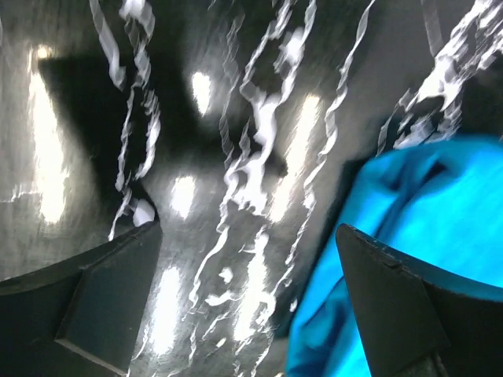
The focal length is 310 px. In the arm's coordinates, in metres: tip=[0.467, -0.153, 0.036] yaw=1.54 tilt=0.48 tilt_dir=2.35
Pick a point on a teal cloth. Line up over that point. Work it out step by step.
Teal cloth: pixel (428, 199)
Going straight down, the gripper lands at: (236, 209)
Gap right in the image ≈ 0.104 m
Gap up in the image ≈ 0.003 m
Image right, in the arm's axes = (cos(yaw), sin(yaw)) = (cos(1.54), sin(1.54)) = (0.031, 1.000)
Image up, in the arm's axes = (-sin(yaw), cos(yaw)) = (-1.000, 0.031)
Move = gap right · image right + gap up · image up = 0.104 · (0.031, 1.000) + 0.003 · (-1.000, 0.031) = (0.000, 0.104) m
Goal = tip + move = (0.467, -0.153) + (0.000, 0.104) = (0.467, -0.049) m
Length of the move = √(0.000² + 0.104²) = 0.104 m
Already lined up (within 0.02 m)? 0.104 ≥ 0.02, so no
